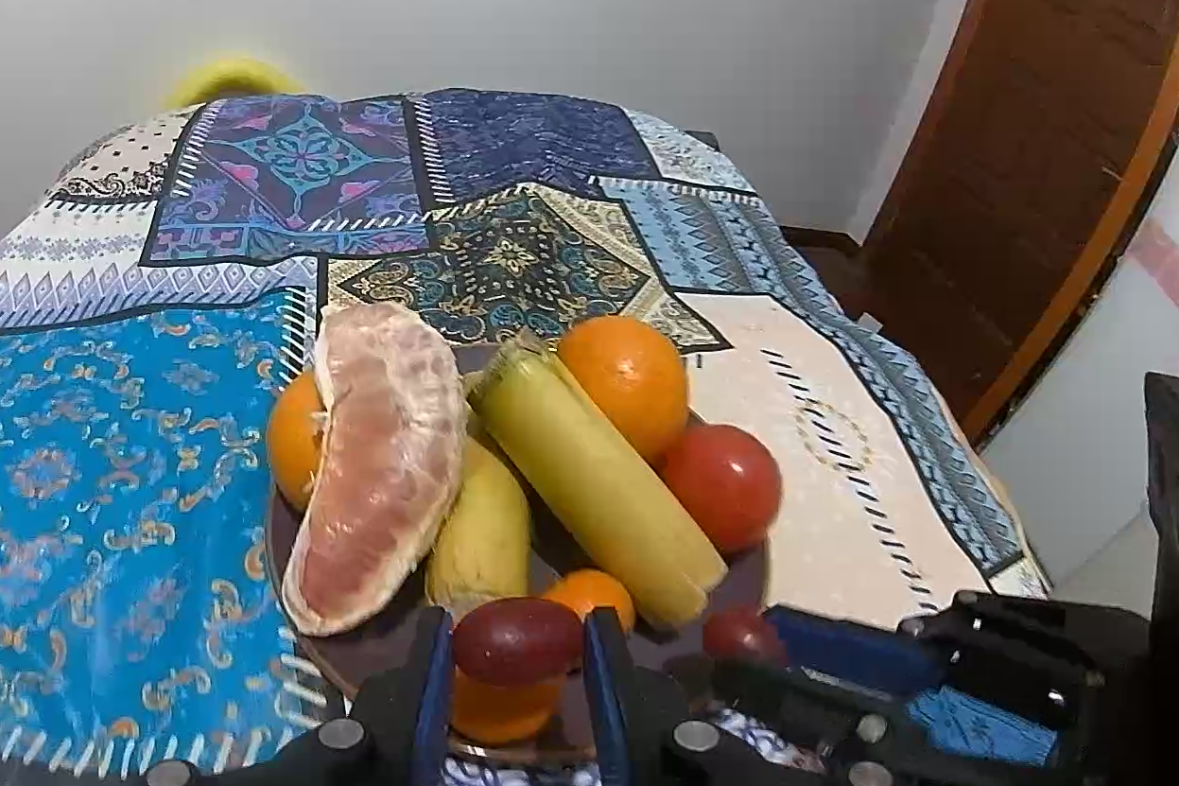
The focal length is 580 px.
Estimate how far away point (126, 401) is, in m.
0.23
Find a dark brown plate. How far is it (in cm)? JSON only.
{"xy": [376, 646], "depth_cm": 18.1}
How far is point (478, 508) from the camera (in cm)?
18.9
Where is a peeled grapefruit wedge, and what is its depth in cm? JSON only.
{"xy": [387, 373], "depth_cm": 17.6}
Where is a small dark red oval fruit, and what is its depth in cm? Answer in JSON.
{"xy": [512, 642], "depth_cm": 11.3}
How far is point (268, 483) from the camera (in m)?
0.21
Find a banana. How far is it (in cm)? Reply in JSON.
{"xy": [481, 552], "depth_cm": 17.9}
